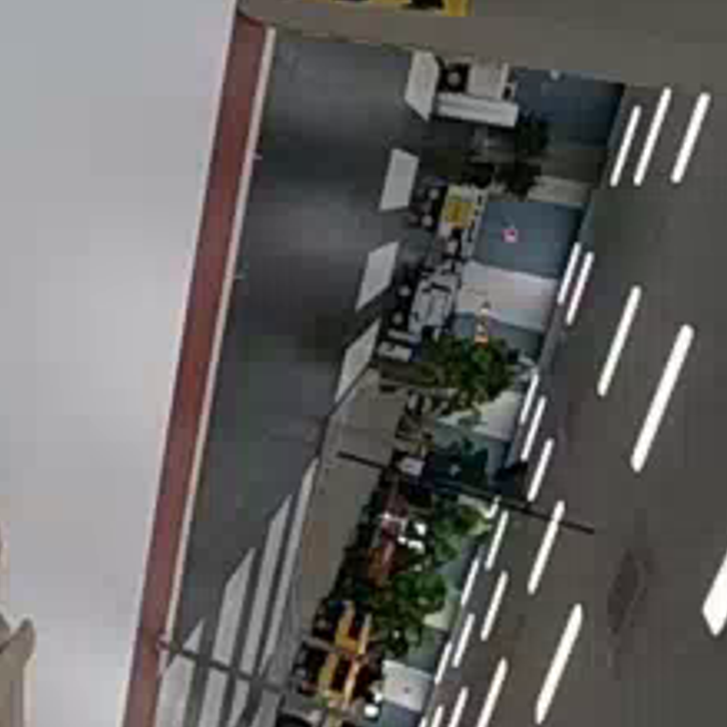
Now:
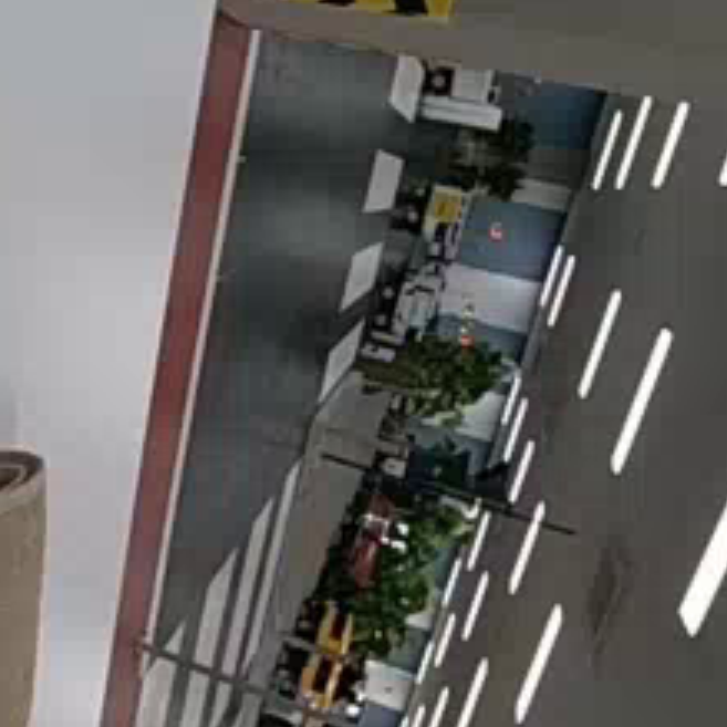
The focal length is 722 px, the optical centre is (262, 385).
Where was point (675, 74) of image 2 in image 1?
[695, 66]
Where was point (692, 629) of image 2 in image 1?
[715, 628]
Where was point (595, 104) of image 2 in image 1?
[613, 101]
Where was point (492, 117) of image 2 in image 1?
[508, 114]
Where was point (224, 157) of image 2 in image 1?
[240, 157]
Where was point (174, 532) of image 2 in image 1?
[191, 532]
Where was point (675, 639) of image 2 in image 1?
[699, 638]
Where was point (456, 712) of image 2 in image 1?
[476, 711]
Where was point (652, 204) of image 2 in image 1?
[671, 199]
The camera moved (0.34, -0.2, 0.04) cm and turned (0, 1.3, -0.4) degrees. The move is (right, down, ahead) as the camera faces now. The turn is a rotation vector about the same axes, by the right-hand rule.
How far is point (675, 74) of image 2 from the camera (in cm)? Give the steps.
Same point in image 1: (695, 66)
Lens distortion: small
With the camera's turn undone = (695, 66) rotated by (0, -1.3, 0.4) degrees = (675, 73)
Disparity in y = 73 - 74 = -1 px, too small to triangulate
Estimated depth ~ 192.2 cm
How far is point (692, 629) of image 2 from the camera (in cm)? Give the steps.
Same point in image 1: (715, 628)
Lens distortion: small
With the camera's turn undone = (715, 628) rotated by (0, -1.3, 0.4) degrees = (691, 628)
Disparity in x = 691 - 692 = -1 px, too small to triangulate
Estimated depth ~ 379.2 cm
